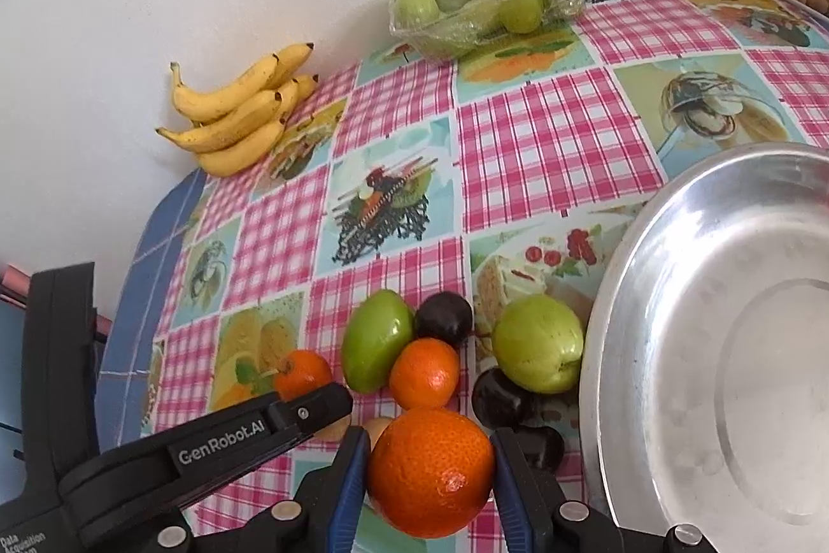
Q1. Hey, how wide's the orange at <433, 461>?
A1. 36 mm.

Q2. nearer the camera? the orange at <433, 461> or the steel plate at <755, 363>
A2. The orange.

